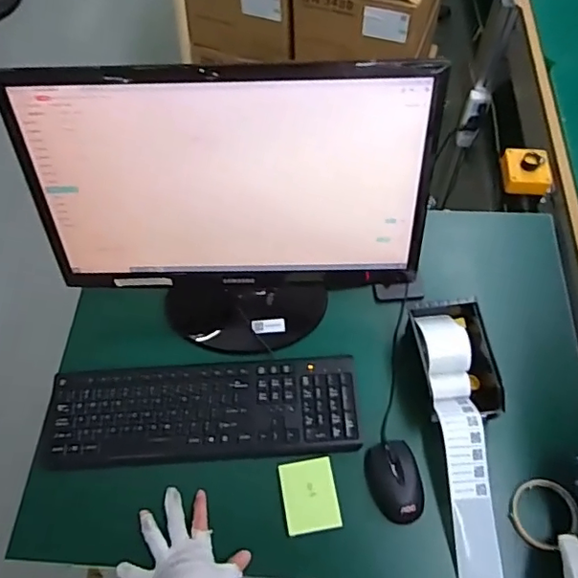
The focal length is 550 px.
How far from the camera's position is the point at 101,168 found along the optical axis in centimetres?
70.5

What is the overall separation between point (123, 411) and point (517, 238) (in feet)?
2.43

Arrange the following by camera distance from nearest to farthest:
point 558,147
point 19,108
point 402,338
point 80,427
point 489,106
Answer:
point 19,108 → point 80,427 → point 402,338 → point 558,147 → point 489,106

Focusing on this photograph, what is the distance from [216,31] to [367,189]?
0.92 meters

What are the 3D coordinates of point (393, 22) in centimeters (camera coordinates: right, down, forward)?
(23.8, -60.5, 124.4)

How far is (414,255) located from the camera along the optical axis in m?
0.77

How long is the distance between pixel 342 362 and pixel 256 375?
5.12 inches

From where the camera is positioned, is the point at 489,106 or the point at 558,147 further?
the point at 489,106

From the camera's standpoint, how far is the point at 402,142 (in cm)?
67.0

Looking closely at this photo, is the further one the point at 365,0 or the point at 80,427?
the point at 365,0

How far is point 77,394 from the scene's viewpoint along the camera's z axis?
2.649 feet

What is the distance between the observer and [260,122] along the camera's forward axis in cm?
70.0

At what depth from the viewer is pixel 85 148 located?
2.234 feet

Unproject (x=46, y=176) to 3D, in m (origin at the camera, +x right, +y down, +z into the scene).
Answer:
(-0.305, -0.141, 0.689)

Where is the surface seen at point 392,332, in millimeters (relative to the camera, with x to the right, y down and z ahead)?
(166, 70, 875)

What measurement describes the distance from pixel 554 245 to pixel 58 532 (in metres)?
0.90

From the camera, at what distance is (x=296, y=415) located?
79.4 centimetres

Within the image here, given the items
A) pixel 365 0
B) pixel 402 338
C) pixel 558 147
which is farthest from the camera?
pixel 365 0

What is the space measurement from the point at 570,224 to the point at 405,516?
583 millimetres

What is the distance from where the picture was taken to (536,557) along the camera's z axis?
716 mm

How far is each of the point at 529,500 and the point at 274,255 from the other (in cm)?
49.2

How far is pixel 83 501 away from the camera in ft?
2.47

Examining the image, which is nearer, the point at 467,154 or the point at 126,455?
the point at 126,455
